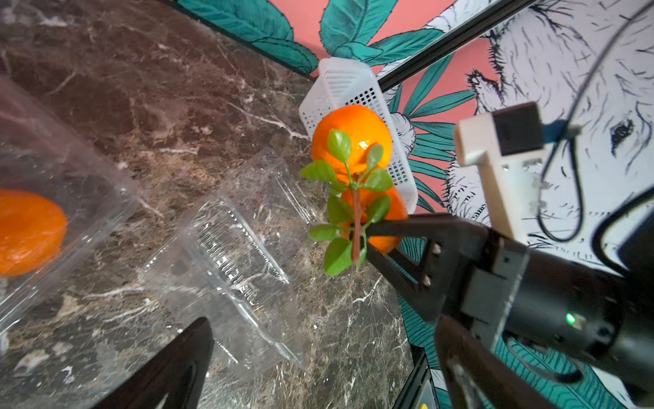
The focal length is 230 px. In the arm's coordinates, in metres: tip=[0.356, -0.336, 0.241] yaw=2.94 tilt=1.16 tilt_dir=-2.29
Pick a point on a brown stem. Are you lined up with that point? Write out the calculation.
Brown stem: pixel (355, 192)
Going straight down, the gripper lands at: (153, 321)
Gap right in the picture ≈ 0.044 m
Gap up in the picture ≈ 0.078 m
Picture right, in the arm's axes = (cos(yaw), sin(yaw)) = (cos(2.94), sin(2.94)) = (-0.980, 0.200)
Picture up, in the arm's axes = (-sin(yaw), cos(yaw)) = (-0.200, -0.980)
Move = gap right × picture right + gap up × picture up = 0.044 × (-0.980, 0.200) + 0.078 × (-0.200, -0.980) = (-0.059, -0.068) m
Goal = tip + move = (0.356, -0.336) + (-0.059, -0.068) = (0.297, -0.404) m
Length of the move = √((-0.059)² + (-0.068)²) = 0.090 m
Lined up (within 0.02 m)? 0.090 ≥ 0.02, so no
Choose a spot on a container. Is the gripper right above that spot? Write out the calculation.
Container: pixel (51, 165)
Going straight down, the gripper lands at: (153, 321)
Gap right in the picture ≈ -0.111 m
Gap up in the picture ≈ 0.116 m
Picture right, in the arm's axes = (cos(yaw), sin(yaw)) = (cos(2.94), sin(2.94)) = (-0.980, 0.200)
Picture up, in the arm's axes = (-sin(yaw), cos(yaw)) = (-0.200, -0.980)
Move = gap right × picture right + gap up × picture up = -0.111 × (-0.980, 0.200) + 0.116 × (-0.200, -0.980) = (0.086, -0.136) m
Goal = tip + move = (0.356, -0.336) + (0.086, -0.136) = (0.442, -0.472) m
Length of the move = √(0.086² + (-0.136)²) = 0.161 m
Lined up (within 0.02 m)? 0.161 ≥ 0.02, so no
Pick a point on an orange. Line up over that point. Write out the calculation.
Orange: pixel (382, 243)
Going straight down, the gripper lands at: (153, 321)
Gap right in the picture ≈ 0.080 m
Gap up in the picture ≈ 0.051 m
Picture right, in the arm's axes = (cos(yaw), sin(yaw)) = (cos(2.94), sin(2.94)) = (-0.980, 0.200)
Picture up, in the arm's axes = (-sin(yaw), cos(yaw)) = (-0.200, -0.980)
Move = gap right × picture right + gap up × picture up = 0.080 × (-0.980, 0.200) + 0.051 × (-0.200, -0.980) = (-0.089, -0.034) m
Goal = tip + move = (0.356, -0.336) + (-0.089, -0.034) = (0.267, -0.370) m
Length of the move = √((-0.089)² + (-0.034)²) = 0.095 m
Lined up to begin with (within 0.02 m)? 0.095 ≥ 0.02, so no
